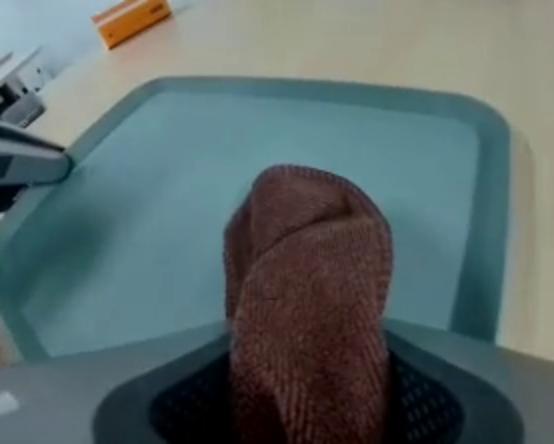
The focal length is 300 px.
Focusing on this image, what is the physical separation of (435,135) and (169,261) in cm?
17.2

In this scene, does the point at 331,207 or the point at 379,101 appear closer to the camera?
the point at 331,207

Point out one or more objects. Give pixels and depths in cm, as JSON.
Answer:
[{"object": "cloth", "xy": [309, 285], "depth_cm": 8.9}]

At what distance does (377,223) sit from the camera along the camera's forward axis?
99 millimetres

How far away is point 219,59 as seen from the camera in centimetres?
32.0

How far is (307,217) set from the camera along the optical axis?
0.113 metres

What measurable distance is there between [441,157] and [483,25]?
0.685 ft

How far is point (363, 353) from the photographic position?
0.258ft

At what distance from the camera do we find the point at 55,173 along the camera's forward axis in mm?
239

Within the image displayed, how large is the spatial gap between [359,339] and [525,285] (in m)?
0.084

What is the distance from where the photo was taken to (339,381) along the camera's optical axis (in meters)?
0.075

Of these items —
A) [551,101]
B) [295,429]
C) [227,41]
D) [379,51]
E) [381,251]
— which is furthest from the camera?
[227,41]

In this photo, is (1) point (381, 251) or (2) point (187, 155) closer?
(1) point (381, 251)

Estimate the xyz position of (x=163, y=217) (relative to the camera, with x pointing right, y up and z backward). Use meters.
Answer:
(-0.073, 0.002, -0.190)

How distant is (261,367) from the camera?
78mm

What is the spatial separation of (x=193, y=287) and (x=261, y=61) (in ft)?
0.788

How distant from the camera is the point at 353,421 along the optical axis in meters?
0.072

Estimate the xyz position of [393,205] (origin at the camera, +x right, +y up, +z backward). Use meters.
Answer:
(0.058, 0.008, -0.144)
